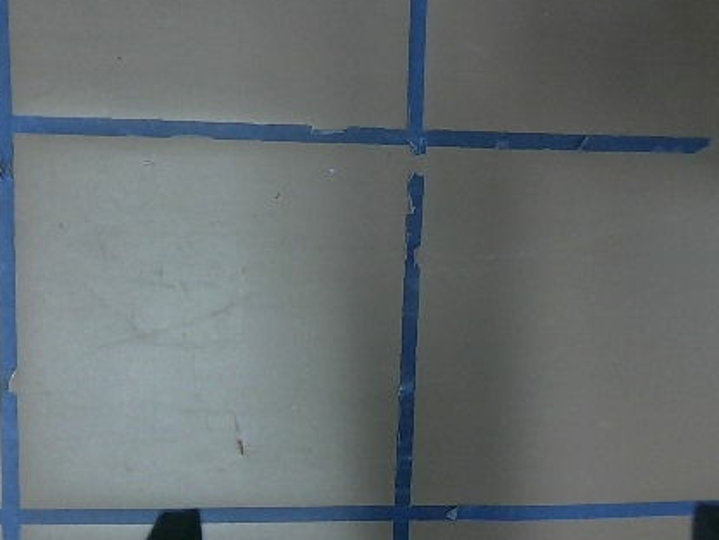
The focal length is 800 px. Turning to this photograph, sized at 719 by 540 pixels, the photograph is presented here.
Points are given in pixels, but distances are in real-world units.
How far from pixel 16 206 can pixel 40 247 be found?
0.092ft

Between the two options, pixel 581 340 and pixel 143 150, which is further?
pixel 581 340

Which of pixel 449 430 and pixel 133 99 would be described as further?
pixel 449 430

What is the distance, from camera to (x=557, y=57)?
0.48 m

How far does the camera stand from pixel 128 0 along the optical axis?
460mm

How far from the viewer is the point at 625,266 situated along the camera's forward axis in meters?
0.51

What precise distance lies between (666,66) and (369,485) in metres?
0.32

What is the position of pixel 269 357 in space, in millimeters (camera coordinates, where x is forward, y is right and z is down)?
(501, -56, 55)

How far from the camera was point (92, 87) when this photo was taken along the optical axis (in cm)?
46.7

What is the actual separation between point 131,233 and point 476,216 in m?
0.21

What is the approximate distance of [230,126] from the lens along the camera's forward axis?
0.47m

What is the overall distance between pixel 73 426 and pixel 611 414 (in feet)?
1.12

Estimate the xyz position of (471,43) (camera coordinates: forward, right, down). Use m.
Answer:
(0.475, 0.068, -0.137)

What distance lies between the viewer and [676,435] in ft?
1.73

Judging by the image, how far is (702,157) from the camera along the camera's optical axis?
496 millimetres

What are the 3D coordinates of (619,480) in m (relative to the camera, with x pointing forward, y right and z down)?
(0.529, 0.172, 0.139)

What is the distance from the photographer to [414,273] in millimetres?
497

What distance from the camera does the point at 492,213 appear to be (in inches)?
19.45

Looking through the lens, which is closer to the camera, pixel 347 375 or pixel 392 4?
pixel 392 4

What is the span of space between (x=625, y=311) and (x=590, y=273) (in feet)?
0.11

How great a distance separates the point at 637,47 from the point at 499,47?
0.09 m
